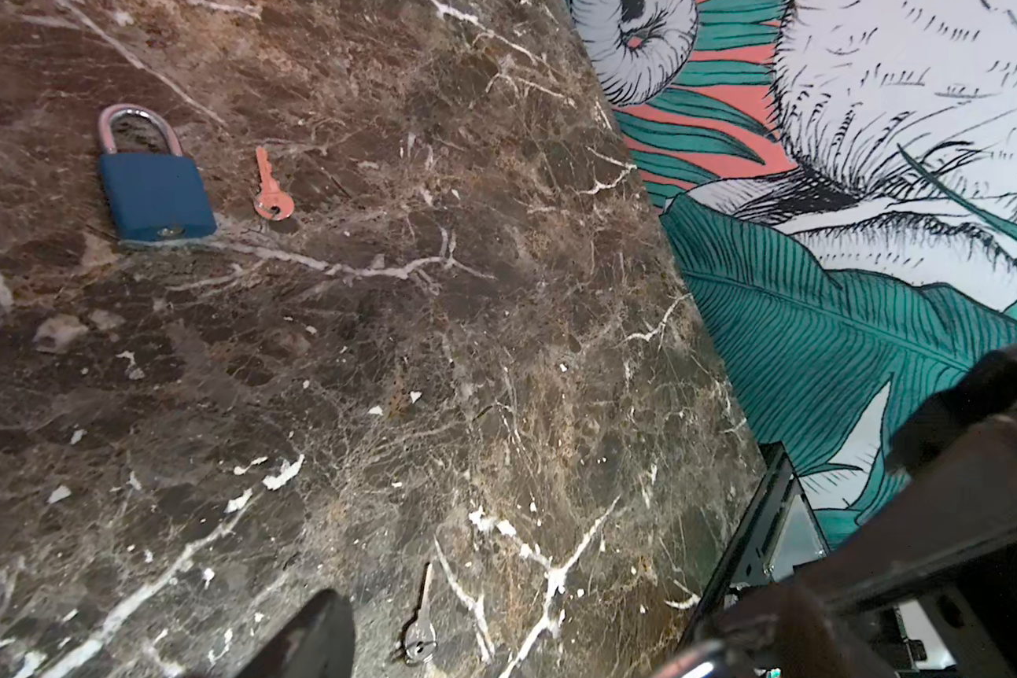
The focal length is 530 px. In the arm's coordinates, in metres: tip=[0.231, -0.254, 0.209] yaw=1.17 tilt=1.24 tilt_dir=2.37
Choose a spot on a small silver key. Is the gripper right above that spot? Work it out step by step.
Small silver key: at (418, 639)
Where the gripper would land: (182, 676)
Error right in the image ≈ 0.102 m
Error up in the image ≈ 0.017 m
Image right, in the arm's axes = (cos(yaw), sin(yaw)) = (cos(1.17), sin(1.17)) = (0.390, 0.921)
Image up, in the arm's axes = (-sin(yaw), cos(yaw)) = (-0.921, 0.390)
Move = error right · image right + error up · image up = 0.102 · (0.390, 0.921) + 0.017 · (-0.921, 0.390) = (0.024, 0.101) m
Target = tip + move = (0.231, -0.254) + (0.024, 0.101) = (0.255, -0.153) m
Length of the move = √(0.024² + 0.101²) = 0.104 m
Lined up (within 0.02 m)? 0.104 ≥ 0.02, so no
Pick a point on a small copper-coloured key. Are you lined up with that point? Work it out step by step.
Small copper-coloured key: at (272, 204)
Where the gripper would land: (182, 676)
Error right in the image ≈ -0.034 m (measured in the arm's xy plane; from this camera angle, the point appears right of the landing spot)
Error up in the image ≈ 0.204 m
Image right, in the arm's axes = (cos(yaw), sin(yaw)) = (cos(1.17), sin(1.17)) = (0.390, 0.921)
Image up, in the arm's axes = (-sin(yaw), cos(yaw)) = (-0.921, 0.390)
Move = error right · image right + error up · image up = -0.034 · (0.390, 0.921) + 0.204 · (-0.921, 0.390) = (-0.201, 0.048) m
Target = tip + move = (0.231, -0.254) + (-0.201, 0.048) = (0.030, -0.206) m
Length of the move = √((-0.201)² + 0.048²) = 0.207 m
Lined up (within 0.02 m)? 0.207 ≥ 0.02, so no
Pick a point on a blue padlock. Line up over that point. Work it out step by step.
Blue padlock: at (156, 194)
Where the gripper would land: (182, 676)
Error right in the image ≈ -0.079 m
Error up in the image ≈ 0.171 m
Image right, in the arm's axes = (cos(yaw), sin(yaw)) = (cos(1.17), sin(1.17)) = (0.390, 0.921)
Image up, in the arm's axes = (-sin(yaw), cos(yaw)) = (-0.921, 0.390)
Move = error right · image right + error up · image up = -0.079 · (0.390, 0.921) + 0.171 · (-0.921, 0.390) = (-0.188, -0.006) m
Target = tip + move = (0.231, -0.254) + (-0.188, -0.006) = (0.043, -0.260) m
Length of the move = √((-0.188)² + (-0.006)²) = 0.188 m
Lined up to begin with (within 0.02 m)? 0.188 ≥ 0.02, so no
